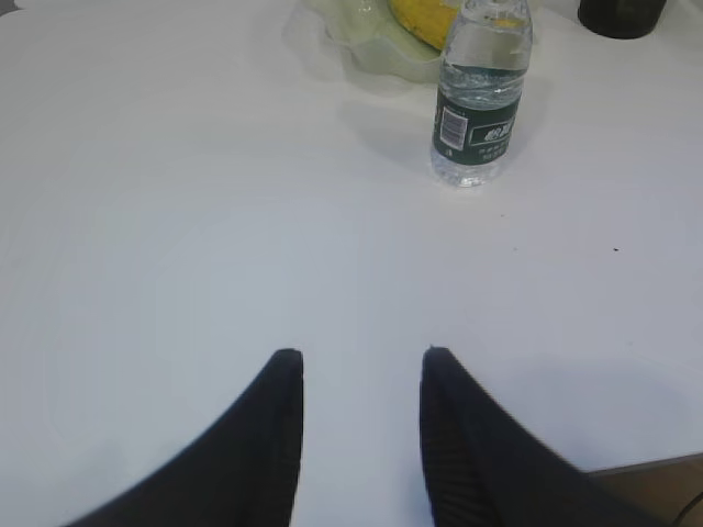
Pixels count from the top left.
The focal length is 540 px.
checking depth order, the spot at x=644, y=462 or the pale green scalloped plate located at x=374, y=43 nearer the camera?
It looks like the spot at x=644, y=462 is nearer.
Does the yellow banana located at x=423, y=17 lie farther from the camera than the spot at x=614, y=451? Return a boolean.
true
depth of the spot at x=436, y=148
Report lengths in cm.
I'd say 42.7 centimeters.
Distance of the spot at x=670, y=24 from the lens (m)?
Roughly 0.564 meters from the viewpoint.
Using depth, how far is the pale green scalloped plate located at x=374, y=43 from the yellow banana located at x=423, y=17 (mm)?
I'd say 54 millimeters.
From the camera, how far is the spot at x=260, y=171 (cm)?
Roughly 45.9 centimeters from the viewpoint.
